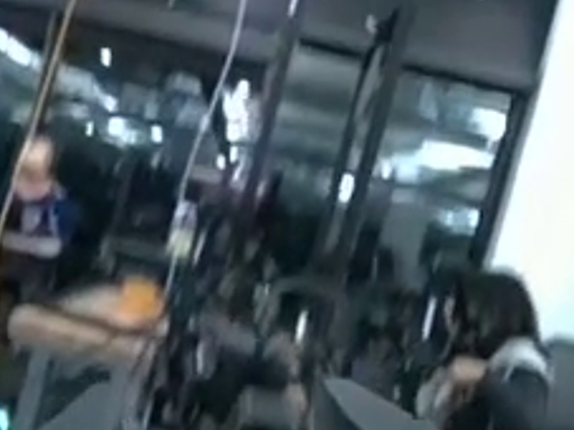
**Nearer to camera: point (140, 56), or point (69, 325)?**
point (69, 325)

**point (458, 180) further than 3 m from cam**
Yes

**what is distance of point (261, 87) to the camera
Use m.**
4.73

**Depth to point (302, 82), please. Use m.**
4.75

